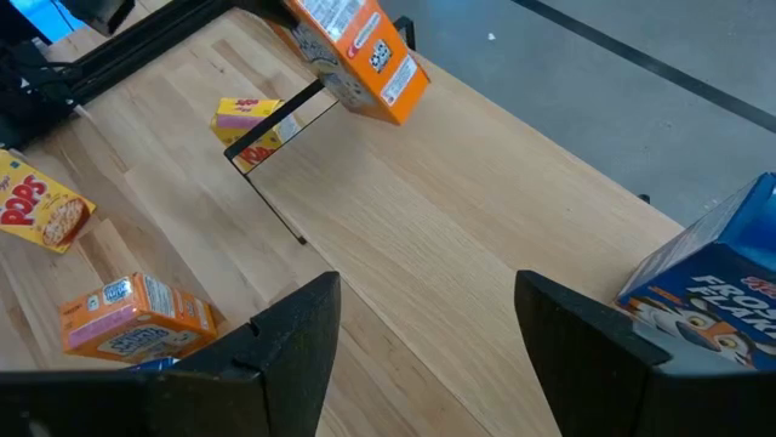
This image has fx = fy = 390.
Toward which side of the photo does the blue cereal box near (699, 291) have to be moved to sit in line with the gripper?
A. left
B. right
A
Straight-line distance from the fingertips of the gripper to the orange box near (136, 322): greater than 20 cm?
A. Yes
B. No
A
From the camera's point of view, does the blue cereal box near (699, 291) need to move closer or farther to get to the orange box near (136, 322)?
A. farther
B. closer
A
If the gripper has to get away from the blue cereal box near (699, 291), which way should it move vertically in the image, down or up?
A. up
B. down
A
